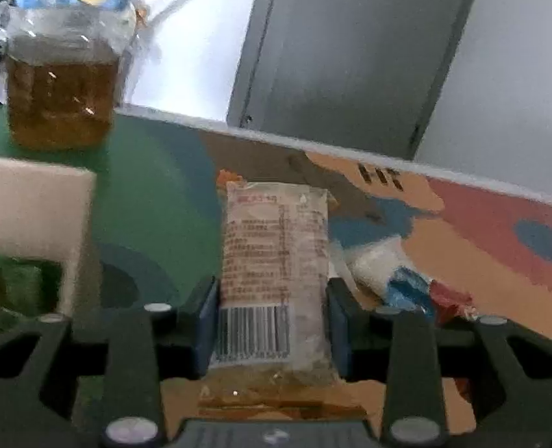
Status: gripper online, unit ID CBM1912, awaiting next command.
**Question:** Could you check which is nearer to the camera, the spot at (174, 166) or the spot at (49, 360)?
**Answer:** I'd say the spot at (49, 360).

**Question:** Estimate the depth separation of the spot at (499, 99) relative to the spot located at (64, 33). In mm, please.
**Answer:** About 1174 mm.

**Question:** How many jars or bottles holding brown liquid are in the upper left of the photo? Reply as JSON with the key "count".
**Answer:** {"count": 1}

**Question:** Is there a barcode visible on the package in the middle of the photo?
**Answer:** Yes, there is a barcode on the package.

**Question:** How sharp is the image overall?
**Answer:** Soft and slightly blurry

**Question:** Which of the spot at (322, 93) or the spot at (496, 4) is the shorter distance from the camera?
**Answer:** The spot at (496, 4) is the nearer one.

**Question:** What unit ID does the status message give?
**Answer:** The unit ID is CBM1912.

